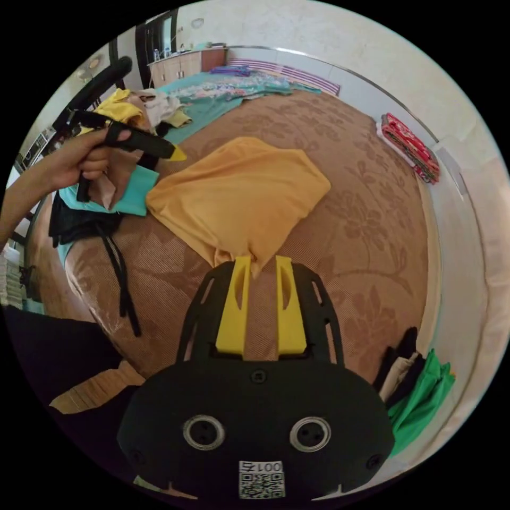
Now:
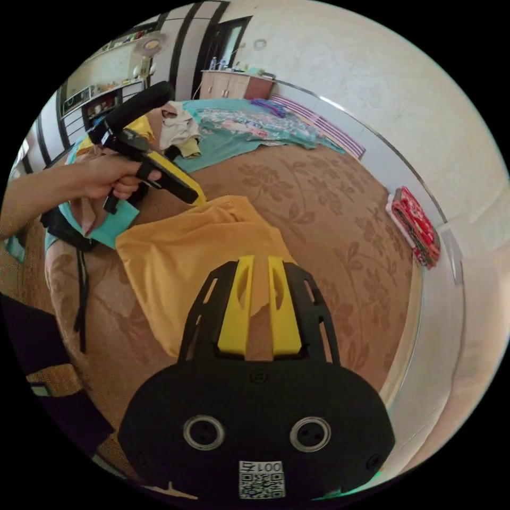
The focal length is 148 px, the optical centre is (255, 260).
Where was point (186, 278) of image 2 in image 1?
[231, 209]
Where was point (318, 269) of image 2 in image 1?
[339, 183]
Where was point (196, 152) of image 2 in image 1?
[187, 120]
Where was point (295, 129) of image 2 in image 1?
[265, 82]
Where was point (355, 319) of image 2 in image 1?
[385, 222]
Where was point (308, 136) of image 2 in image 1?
[281, 85]
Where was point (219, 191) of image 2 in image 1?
[226, 141]
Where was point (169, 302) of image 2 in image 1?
[222, 235]
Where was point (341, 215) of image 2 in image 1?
[340, 141]
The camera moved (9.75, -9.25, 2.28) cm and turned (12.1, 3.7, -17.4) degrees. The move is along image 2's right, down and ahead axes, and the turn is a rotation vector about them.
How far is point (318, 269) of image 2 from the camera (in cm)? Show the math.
Same point in image 1: (339, 183)
Lens distortion: too large to triangulate
Depth ≈ 40.8 cm
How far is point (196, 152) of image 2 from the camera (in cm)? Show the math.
Same point in image 1: (187, 120)
Lens distortion: too large to triangulate
Depth ≈ 44.9 cm
